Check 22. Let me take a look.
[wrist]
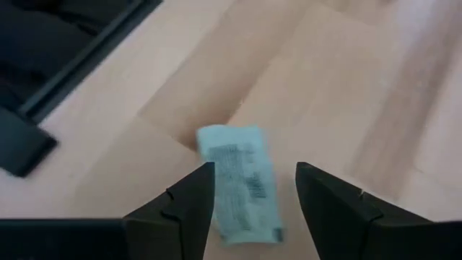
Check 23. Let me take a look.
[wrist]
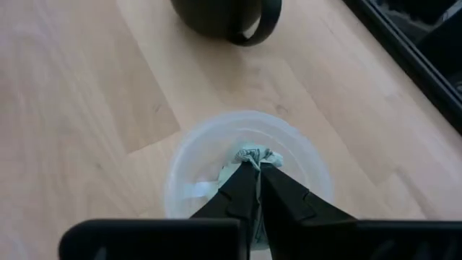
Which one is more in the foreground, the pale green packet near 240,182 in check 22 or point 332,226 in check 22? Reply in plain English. Looks like point 332,226 in check 22.
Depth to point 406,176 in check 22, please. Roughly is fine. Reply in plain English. Around 12 centimeters.
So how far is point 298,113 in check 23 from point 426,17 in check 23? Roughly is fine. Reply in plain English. The distance is about 228 centimeters.
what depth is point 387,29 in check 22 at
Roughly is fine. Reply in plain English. It's roughly 16 centimeters from the lens.
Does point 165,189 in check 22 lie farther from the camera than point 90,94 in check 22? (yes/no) No
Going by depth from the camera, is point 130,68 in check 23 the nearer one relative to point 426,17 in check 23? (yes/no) Yes
